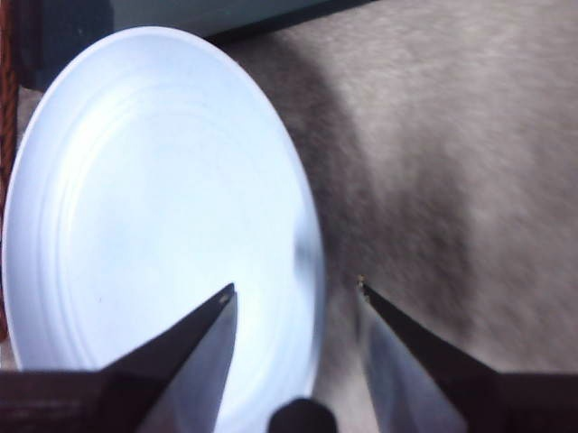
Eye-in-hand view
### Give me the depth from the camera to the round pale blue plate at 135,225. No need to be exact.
roughly 20 centimetres

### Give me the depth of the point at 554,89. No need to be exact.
roughly 11 centimetres

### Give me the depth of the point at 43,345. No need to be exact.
roughly 21 centimetres

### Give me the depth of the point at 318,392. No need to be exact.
roughly 15 centimetres

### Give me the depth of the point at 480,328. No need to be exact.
roughly 12 centimetres

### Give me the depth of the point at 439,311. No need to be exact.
roughly 13 centimetres

